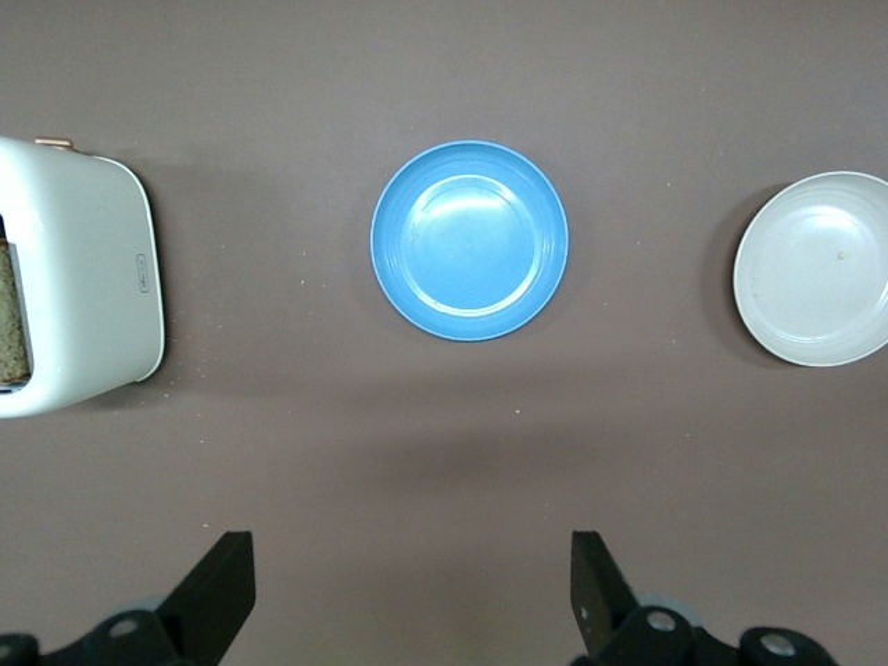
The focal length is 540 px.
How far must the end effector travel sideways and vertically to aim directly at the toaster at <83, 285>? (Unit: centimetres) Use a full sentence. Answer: The alignment correction needed for the toaster at <83, 285> in the tool frame is 29.3cm left and 8.2cm up.
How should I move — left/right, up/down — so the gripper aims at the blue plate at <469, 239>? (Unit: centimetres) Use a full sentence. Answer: The lateral and vertical move bringing the gripper in line with the blue plate at <469, 239> is 3.2cm right and 13.0cm up.
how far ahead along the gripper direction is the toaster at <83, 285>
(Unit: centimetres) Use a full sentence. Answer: The forward offset of the toaster at <83, 285> from the gripper's fingertips along the gripper's pointing direction is 28.6cm.
